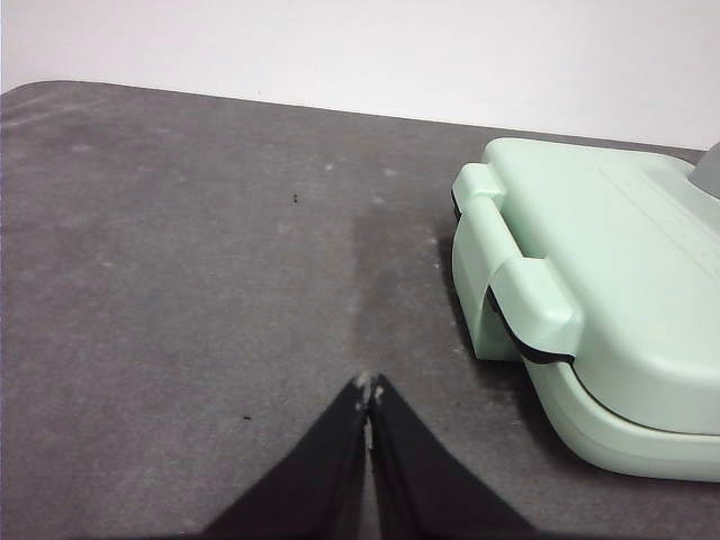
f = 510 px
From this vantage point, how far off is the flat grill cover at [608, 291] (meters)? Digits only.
0.223

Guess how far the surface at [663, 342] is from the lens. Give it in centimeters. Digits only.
19.8

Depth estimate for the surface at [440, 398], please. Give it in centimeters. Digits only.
27.5

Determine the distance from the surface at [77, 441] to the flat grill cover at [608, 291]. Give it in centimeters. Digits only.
24.3

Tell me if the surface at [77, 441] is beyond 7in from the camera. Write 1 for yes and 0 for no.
1

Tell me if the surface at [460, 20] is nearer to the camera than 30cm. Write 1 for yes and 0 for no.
0

